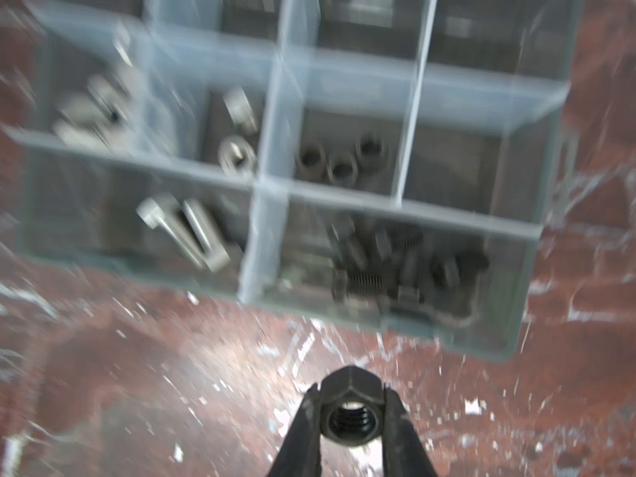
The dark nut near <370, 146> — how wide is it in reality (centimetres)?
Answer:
Approximately 2.1 centimetres.
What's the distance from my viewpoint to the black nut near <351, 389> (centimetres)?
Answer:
Approximately 8.7 centimetres.
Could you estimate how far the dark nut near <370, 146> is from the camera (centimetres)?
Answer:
Approximately 18.9 centimetres.
